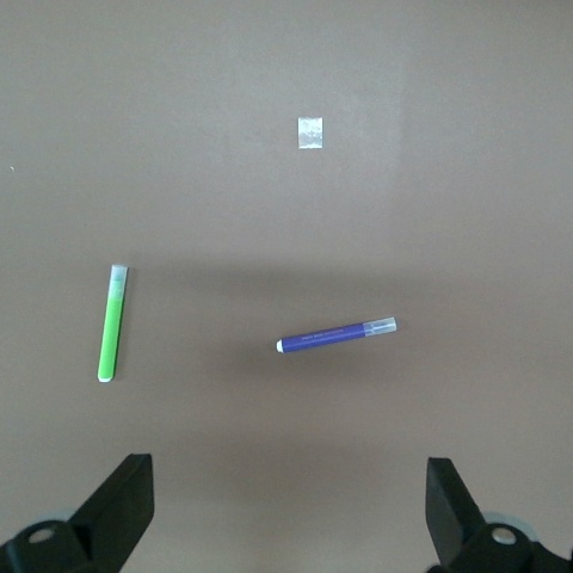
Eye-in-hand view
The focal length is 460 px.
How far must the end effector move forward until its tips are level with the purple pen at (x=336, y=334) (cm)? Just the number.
34.7
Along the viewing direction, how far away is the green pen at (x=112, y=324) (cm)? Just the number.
50.7
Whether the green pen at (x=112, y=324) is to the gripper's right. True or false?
false
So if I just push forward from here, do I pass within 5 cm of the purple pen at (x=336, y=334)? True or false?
true
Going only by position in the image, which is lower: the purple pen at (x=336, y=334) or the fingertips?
the fingertips
